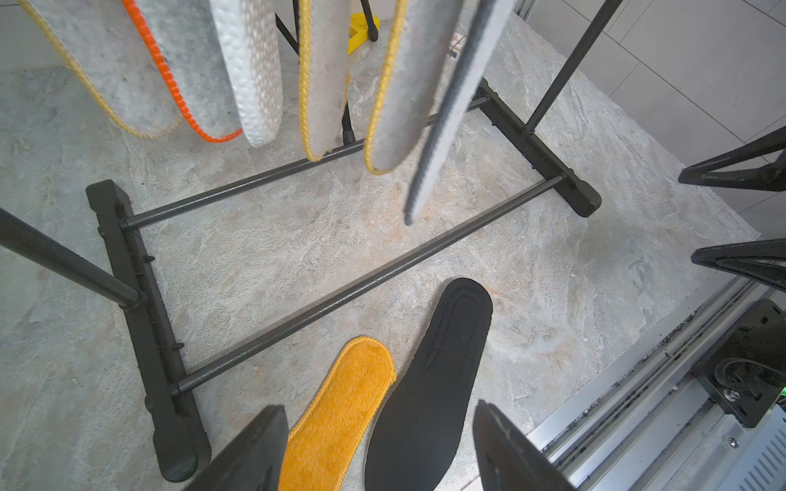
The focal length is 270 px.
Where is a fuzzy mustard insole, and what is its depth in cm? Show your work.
Position in the image: (328, 432)
Edge pixels: (309, 406), (364, 434)
Size in pixels = √((364 − 309)² + (434 − 406)²) = 62 px
True size ≈ 5.7 cm
Depth = focal length × true size / size in pixels = 270 × 5.7 / 62 = 24.8 cm
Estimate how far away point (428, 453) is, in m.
0.26
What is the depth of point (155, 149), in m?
0.35
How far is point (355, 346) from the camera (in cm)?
28.8
